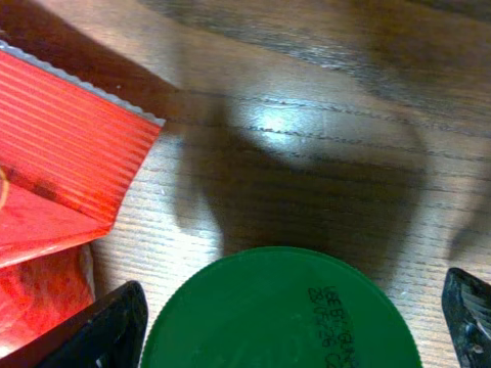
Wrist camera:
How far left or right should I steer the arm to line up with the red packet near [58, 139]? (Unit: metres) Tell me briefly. Close to 0.051 meters to the left.
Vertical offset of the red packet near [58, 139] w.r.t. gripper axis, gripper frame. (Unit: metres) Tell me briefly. About 0.049 meters up.
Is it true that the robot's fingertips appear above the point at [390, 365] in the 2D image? Yes.
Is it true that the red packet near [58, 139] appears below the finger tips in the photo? No.
